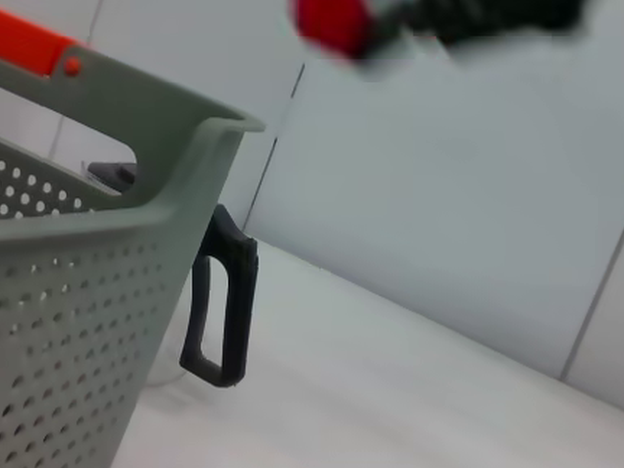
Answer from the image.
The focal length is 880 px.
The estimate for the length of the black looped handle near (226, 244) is 10 cm.
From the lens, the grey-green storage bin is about 26 cm away.
